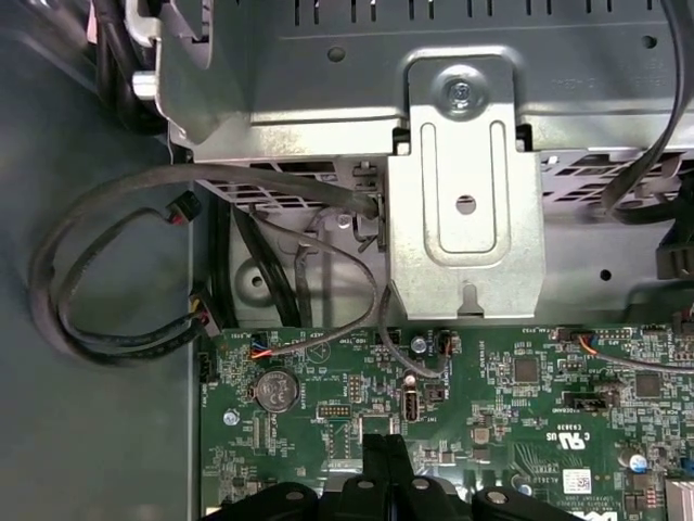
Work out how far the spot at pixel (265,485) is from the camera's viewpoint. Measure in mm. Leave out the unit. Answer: 211
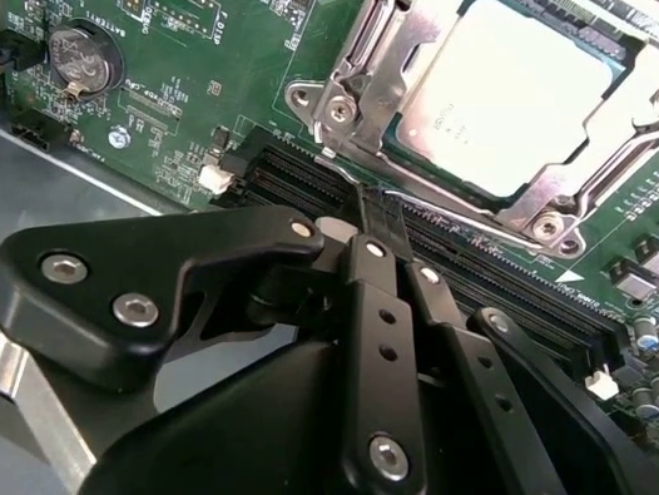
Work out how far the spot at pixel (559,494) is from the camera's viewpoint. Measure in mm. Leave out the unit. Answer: 71
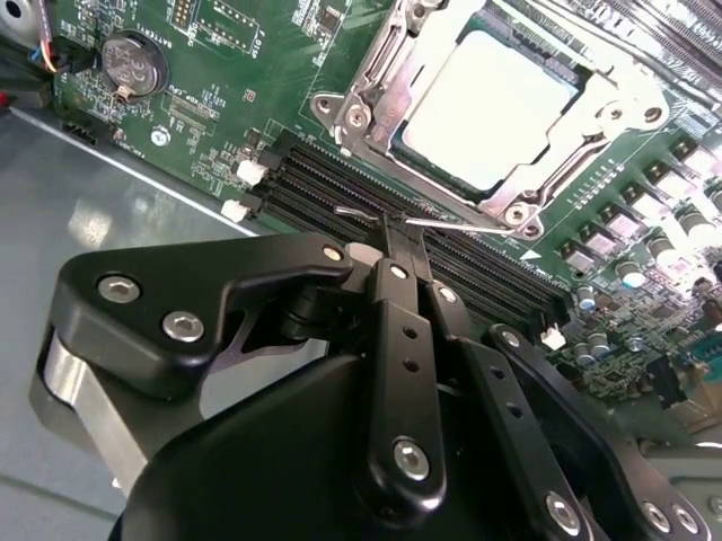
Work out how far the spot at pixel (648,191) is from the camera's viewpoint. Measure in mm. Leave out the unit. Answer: 156
